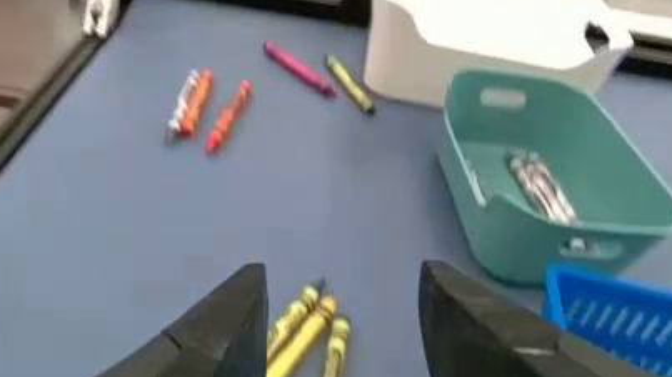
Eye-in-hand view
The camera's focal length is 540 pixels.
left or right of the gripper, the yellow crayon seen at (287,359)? left
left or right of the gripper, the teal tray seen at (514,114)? right
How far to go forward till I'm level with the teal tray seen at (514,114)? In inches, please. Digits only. 11.6
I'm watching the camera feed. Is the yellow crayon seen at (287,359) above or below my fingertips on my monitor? below
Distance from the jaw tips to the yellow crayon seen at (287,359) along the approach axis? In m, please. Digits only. 0.108
